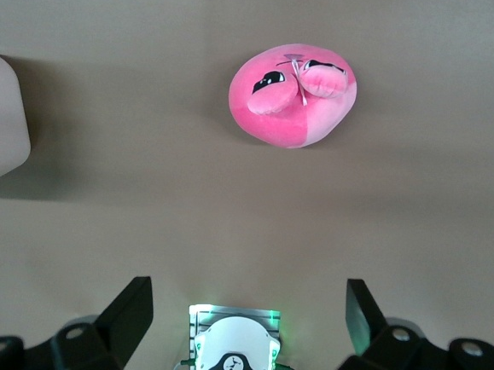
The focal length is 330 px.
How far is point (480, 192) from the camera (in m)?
0.617
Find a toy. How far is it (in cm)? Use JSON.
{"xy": [294, 90], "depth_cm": 36.7}
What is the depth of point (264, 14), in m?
0.519
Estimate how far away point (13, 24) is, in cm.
52.6
